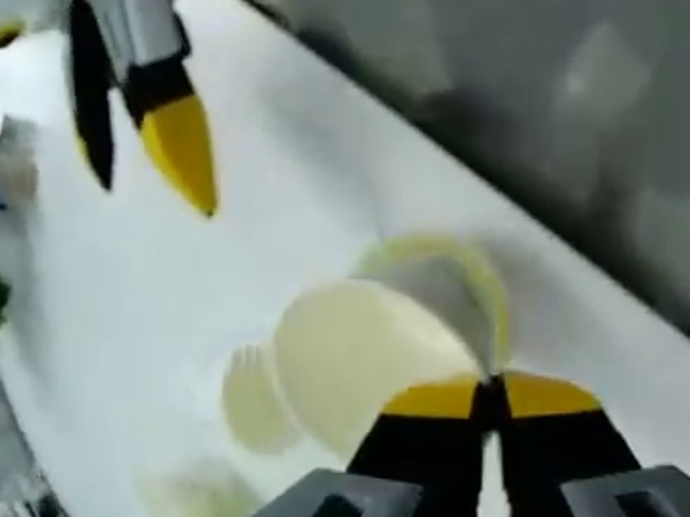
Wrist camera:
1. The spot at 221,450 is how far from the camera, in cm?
34.2 cm
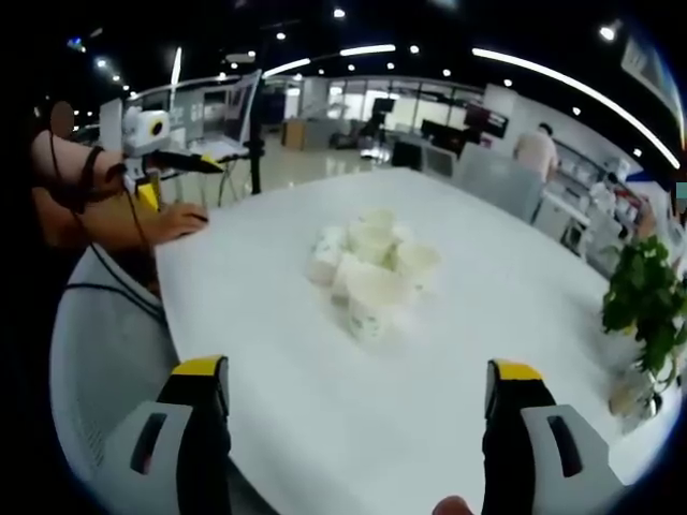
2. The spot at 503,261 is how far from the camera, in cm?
52.2 cm
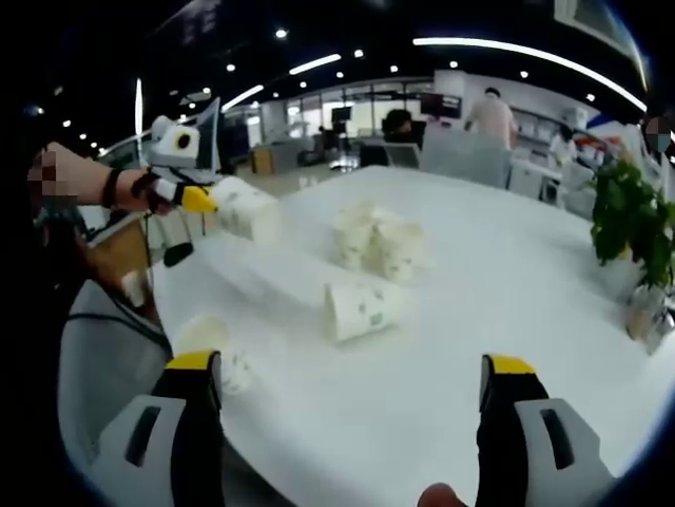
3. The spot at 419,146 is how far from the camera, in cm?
181.4 cm
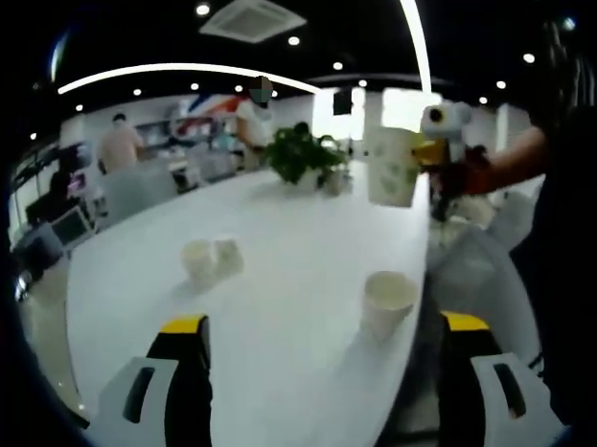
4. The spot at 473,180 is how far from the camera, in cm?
23.0 cm
